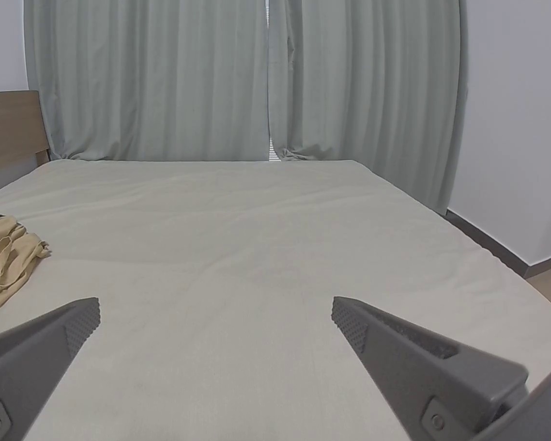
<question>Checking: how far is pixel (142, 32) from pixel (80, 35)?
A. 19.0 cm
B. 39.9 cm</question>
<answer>B. 39.9 cm</answer>
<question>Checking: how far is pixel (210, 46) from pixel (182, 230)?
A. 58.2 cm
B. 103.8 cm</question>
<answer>B. 103.8 cm</answer>
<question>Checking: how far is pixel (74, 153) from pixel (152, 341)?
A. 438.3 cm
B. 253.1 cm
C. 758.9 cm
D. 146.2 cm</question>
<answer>D. 146.2 cm</answer>
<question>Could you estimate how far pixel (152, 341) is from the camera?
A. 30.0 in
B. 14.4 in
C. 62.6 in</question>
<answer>B. 14.4 in</answer>
